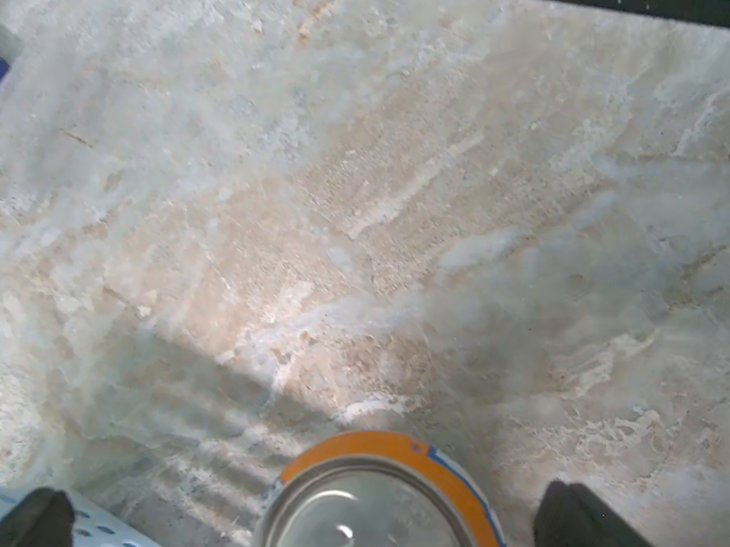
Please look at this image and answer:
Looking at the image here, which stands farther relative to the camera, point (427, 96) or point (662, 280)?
point (427, 96)

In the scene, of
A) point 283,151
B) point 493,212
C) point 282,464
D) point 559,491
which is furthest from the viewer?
point 283,151

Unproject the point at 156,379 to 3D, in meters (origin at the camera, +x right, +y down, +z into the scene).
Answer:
(-0.106, 0.050, 0.258)

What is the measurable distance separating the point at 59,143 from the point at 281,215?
164 mm

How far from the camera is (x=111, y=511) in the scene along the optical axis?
0.783 ft

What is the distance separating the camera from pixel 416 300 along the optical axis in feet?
0.83

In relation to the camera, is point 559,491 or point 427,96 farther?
point 427,96

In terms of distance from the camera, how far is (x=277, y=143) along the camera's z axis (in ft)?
0.97

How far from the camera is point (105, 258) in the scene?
28.6 centimetres

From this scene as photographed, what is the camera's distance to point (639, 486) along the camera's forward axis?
8.48 inches

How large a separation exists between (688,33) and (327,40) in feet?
0.59

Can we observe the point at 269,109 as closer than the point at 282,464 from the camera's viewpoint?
No

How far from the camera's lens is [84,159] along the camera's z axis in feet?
1.03

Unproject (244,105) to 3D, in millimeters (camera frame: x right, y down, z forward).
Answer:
(-71, -91, 307)

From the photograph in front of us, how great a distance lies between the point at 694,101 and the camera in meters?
0.27

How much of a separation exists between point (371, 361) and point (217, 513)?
0.311ft

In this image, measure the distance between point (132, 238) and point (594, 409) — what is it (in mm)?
240

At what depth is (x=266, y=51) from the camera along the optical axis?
321mm

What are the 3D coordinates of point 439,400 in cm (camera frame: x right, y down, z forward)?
(3.1, 5.1, 23.5)

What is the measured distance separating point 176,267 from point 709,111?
263 mm

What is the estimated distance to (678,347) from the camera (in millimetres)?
230

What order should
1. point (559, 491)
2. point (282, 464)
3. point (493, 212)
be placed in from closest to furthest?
point (559, 491)
point (282, 464)
point (493, 212)

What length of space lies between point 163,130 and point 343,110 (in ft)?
0.36
